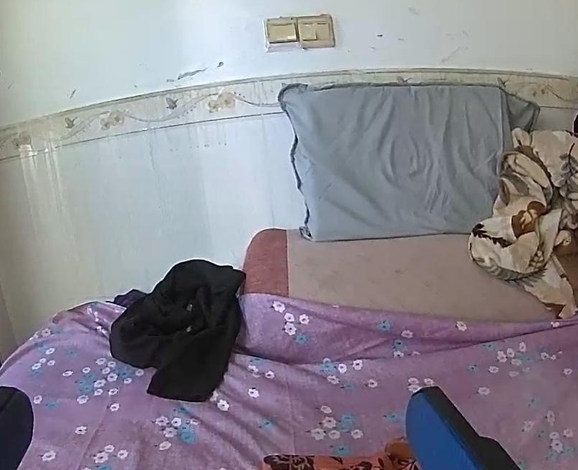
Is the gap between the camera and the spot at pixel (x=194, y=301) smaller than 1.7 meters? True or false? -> True.
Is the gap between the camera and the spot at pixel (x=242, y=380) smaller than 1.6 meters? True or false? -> True.
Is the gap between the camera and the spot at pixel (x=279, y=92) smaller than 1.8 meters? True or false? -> True.
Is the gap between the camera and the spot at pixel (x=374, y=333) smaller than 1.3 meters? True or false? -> True.
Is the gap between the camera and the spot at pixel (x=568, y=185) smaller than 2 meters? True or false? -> True.
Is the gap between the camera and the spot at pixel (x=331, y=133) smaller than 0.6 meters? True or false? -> False.
